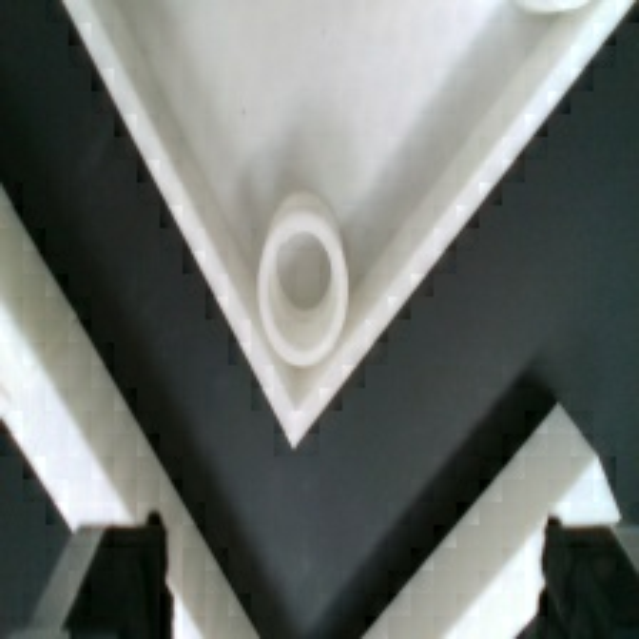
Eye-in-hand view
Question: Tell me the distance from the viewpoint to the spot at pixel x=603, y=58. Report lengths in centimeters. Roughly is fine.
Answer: About 18 centimeters.

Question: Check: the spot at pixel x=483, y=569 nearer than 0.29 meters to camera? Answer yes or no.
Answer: yes

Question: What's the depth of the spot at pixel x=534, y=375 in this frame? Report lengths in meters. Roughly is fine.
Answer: Depth: 0.20 meters.

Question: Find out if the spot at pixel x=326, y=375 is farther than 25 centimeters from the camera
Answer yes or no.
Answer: no

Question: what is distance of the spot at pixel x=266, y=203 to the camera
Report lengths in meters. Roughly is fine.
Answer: Close to 0.18 meters.

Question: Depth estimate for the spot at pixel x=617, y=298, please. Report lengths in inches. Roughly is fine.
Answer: It's about 8 inches away.

